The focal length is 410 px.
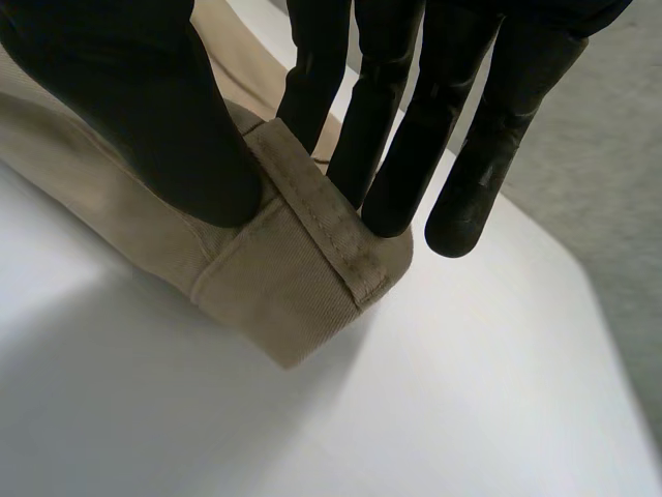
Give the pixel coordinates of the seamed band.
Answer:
[289, 300]

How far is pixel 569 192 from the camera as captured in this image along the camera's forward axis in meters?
0.580

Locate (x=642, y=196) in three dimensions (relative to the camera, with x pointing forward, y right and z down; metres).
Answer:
(0.550, 0.430, -0.067)

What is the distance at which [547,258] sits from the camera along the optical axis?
545mm

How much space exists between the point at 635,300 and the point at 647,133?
243 millimetres

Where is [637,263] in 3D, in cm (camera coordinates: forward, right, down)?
(58.4, 44.9, 2.7)

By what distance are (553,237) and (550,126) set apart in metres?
0.165

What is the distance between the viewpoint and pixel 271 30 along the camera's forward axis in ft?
1.862

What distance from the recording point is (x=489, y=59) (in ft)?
1.810

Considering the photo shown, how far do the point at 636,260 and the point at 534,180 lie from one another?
0.611ft

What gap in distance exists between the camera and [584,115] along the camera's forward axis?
0.537 m

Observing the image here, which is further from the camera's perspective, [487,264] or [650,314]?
[650,314]

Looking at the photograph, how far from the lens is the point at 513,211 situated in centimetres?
59.5

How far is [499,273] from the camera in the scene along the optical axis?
429mm

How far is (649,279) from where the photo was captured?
1.913 feet

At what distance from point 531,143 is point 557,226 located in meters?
0.132
